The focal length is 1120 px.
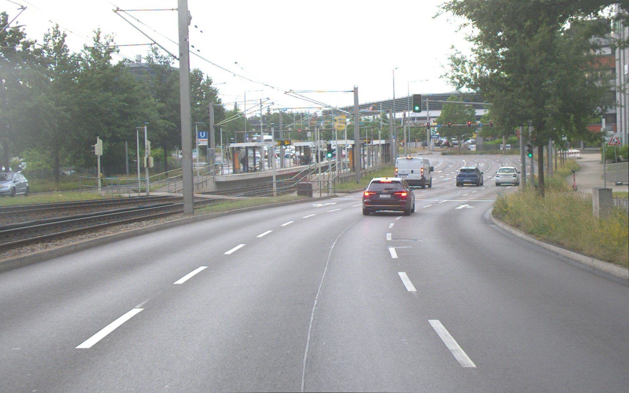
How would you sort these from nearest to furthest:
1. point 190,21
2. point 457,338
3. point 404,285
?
point 457,338, point 404,285, point 190,21

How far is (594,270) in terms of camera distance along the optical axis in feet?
61.6

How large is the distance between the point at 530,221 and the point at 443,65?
29.9ft

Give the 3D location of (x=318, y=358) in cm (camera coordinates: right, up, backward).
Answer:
(5, -139, -947)

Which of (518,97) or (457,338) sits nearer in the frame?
(457,338)

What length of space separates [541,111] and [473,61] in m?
3.52

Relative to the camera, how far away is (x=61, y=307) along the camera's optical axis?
1299 centimetres

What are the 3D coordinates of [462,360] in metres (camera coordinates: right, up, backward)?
(1.26, -1.40, -9.47)

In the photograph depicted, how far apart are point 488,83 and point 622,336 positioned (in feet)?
87.5

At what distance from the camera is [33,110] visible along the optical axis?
257 ft

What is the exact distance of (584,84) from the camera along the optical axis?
35.7 metres

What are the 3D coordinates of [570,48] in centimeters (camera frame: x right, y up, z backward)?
(854, 473, -3717)

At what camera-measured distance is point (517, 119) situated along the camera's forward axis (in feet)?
118

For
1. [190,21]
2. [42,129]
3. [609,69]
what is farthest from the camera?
[42,129]

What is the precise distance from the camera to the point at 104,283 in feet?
51.8

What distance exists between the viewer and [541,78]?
3590 centimetres

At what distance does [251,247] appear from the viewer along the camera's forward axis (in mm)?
23741

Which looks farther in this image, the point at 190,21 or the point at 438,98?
the point at 438,98

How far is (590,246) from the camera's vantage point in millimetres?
21308

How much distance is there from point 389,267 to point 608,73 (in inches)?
756

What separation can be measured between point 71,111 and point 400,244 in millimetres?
58163

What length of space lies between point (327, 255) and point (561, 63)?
18.6 meters

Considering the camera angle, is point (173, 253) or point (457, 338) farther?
point (173, 253)
